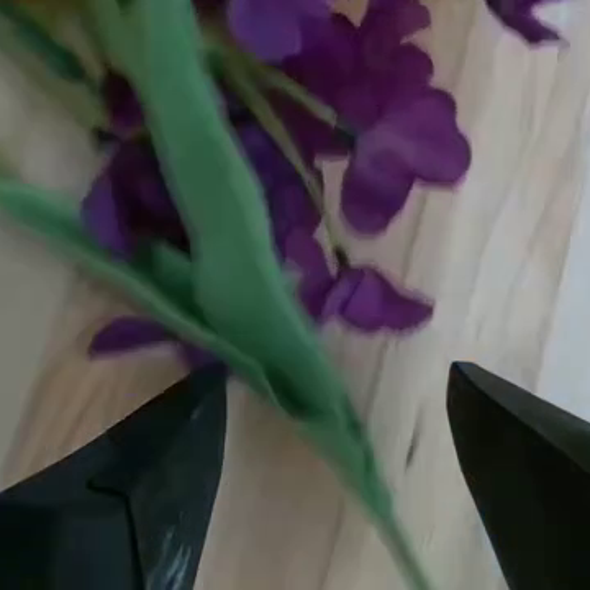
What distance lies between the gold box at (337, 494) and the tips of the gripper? I can't see the gold box here.
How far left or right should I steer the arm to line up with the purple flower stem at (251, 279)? Around 17 mm left.
